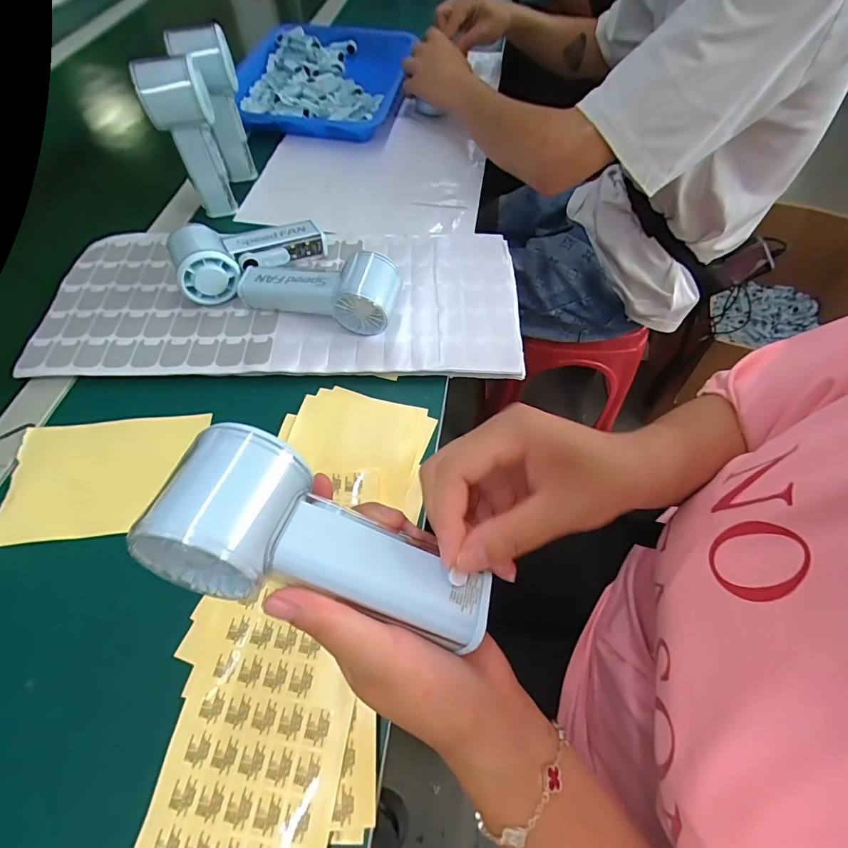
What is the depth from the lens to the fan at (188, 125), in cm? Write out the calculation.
Edge pixels: (157, 58), (220, 216)
Physical span across the view ~ 19.0 cm
Span in the image = sqrt((220 - 157)**2 + (216 - 58)**2) = 170 px
Focal length ~ 430 px
Depth = focal length * physical span / span in the image = 430 * 19.0 / 170 = 48.1 cm
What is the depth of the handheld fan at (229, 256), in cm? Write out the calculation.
Edge pixels: (169, 255), (327, 251)
Physical span across the view ~ 16.4 cm
Span in the image = sqrt((327 - 169)**2 + (255 - 251)**2) = 158 px
Depth = focal length * physical span / span in the image = 430 * 16.4 / 158 = 44.6 cm
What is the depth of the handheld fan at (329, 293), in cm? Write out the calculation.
Edge pixels: (245, 269), (394, 305)
Physical span across the view ~ 14.8 cm
Span in the image = sqrt((394 - 245)**2 + (305 - 269)**2) = 153 px
Depth = focal length * physical span / span in the image = 430 * 14.8 / 153 = 41.6 cm
